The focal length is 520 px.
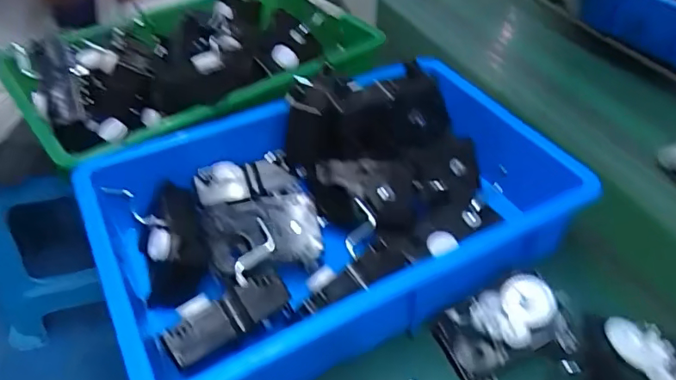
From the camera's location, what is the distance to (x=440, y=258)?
411 millimetres

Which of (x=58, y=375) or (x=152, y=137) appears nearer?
(x=152, y=137)

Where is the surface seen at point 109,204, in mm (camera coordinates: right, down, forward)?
(-222, 14, 522)

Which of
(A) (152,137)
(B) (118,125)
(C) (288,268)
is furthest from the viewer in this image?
(B) (118,125)

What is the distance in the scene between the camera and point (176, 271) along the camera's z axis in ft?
1.515

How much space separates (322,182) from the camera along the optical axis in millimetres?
526

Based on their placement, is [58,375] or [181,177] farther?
[58,375]

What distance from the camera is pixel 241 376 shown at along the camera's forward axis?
34.6 centimetres

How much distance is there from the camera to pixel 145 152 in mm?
520

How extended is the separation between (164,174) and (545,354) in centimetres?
38.7

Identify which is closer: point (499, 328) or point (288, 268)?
point (499, 328)

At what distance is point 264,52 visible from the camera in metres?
0.657

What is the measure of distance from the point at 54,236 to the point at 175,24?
3.978 feet

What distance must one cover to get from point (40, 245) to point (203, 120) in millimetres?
1362

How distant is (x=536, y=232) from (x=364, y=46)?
1.160ft

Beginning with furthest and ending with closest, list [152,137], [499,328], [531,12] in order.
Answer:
[531,12]
[152,137]
[499,328]

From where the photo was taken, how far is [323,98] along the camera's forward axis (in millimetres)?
482

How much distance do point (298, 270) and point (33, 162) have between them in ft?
2.356

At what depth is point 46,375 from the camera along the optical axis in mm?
1311

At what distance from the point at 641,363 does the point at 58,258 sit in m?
1.666

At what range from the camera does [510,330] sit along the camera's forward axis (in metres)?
0.422

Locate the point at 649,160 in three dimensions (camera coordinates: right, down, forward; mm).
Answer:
(410, -39, 667)

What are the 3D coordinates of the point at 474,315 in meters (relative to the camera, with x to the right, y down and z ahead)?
(0.117, 0.108, 0.443)
